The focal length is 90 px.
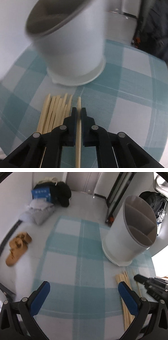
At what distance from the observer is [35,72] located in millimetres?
184

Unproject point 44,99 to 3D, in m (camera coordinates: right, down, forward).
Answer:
(-0.073, 0.029, 0.149)

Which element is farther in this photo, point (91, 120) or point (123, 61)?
point (123, 61)

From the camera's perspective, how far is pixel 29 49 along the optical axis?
0.24 meters

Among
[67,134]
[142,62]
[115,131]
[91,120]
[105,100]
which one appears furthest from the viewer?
[142,62]

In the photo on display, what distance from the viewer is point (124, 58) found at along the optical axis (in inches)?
7.26

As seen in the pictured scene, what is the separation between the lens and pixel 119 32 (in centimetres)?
97.5

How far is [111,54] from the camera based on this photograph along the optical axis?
0.19 m

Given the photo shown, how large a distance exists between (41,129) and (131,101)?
160 millimetres

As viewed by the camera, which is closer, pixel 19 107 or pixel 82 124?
pixel 82 124

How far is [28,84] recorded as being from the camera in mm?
169

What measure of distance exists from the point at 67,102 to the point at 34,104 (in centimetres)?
6.8

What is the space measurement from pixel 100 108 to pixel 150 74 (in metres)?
0.15

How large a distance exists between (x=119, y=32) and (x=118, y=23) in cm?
42.2

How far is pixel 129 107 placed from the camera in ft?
0.43

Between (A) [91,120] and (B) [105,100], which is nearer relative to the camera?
(A) [91,120]

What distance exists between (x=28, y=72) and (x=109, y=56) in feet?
0.67

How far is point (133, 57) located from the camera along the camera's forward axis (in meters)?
0.18

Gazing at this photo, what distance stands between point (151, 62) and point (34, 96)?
292 mm

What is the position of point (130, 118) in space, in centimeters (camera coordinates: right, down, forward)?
(7.7, 5.6, 12.1)

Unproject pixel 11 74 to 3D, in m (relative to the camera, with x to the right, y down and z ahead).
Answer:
(-0.215, -0.033, 0.191)

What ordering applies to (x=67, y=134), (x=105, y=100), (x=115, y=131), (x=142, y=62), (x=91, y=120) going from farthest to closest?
(x=142, y=62), (x=105, y=100), (x=115, y=131), (x=91, y=120), (x=67, y=134)

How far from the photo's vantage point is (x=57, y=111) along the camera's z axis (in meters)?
0.13
